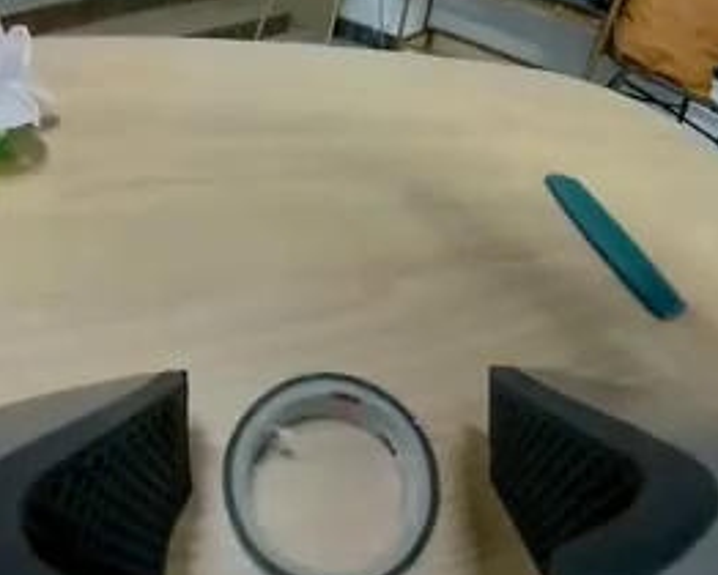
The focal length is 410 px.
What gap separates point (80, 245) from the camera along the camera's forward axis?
147 mm

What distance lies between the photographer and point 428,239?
0.19 m

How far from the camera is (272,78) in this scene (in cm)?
27.4

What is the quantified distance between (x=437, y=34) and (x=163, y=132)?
1.64 m

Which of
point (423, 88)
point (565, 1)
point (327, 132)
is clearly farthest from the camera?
point (565, 1)

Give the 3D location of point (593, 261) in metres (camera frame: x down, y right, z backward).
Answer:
(-0.009, 0.123, -0.205)

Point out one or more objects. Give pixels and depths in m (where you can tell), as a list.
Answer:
- teal bar (612, 242): 0.213 m
- small grey tape ring (330, 483)

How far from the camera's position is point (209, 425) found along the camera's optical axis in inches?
4.98

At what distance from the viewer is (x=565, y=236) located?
21.4cm

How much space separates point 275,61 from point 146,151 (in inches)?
6.44

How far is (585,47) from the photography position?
1.26m

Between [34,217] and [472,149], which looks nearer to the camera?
[34,217]

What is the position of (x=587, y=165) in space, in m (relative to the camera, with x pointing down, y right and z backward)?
(-0.084, 0.173, -0.279)

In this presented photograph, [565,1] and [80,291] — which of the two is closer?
[80,291]

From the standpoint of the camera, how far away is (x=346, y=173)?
212mm

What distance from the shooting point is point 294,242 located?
0.17m

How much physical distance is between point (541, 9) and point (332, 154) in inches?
47.72

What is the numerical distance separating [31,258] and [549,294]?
0.713 ft
